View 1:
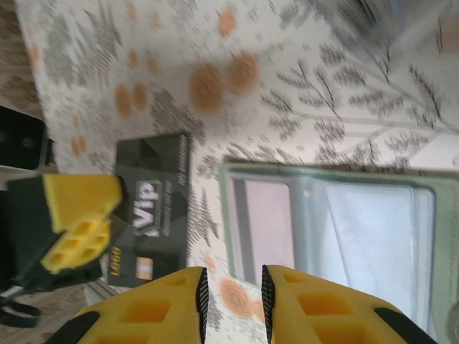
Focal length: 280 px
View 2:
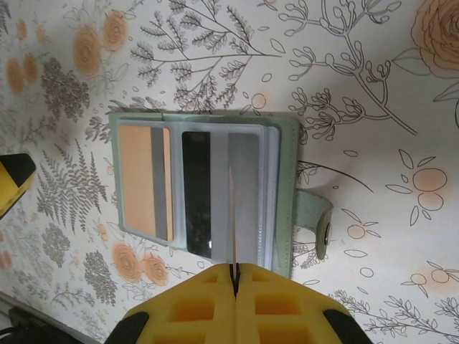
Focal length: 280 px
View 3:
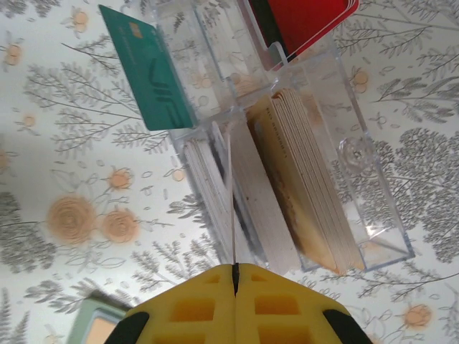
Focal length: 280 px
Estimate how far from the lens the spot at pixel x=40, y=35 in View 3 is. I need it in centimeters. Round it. about 23 cm
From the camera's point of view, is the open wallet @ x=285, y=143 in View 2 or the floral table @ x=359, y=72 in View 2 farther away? the open wallet
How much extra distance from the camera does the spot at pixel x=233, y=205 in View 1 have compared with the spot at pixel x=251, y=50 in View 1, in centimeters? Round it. about 3 cm
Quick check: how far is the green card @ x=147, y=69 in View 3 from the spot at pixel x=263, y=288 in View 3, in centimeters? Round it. about 17 cm
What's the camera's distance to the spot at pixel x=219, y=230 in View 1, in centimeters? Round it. about 26 cm
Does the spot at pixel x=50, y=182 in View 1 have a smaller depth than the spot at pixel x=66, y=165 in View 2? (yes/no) yes
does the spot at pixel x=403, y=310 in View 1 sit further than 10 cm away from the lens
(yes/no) yes
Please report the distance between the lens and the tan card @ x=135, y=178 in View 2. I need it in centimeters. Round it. about 22 cm
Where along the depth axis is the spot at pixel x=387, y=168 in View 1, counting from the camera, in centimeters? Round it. about 15 cm
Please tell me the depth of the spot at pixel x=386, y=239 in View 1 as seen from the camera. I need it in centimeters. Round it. about 15 cm
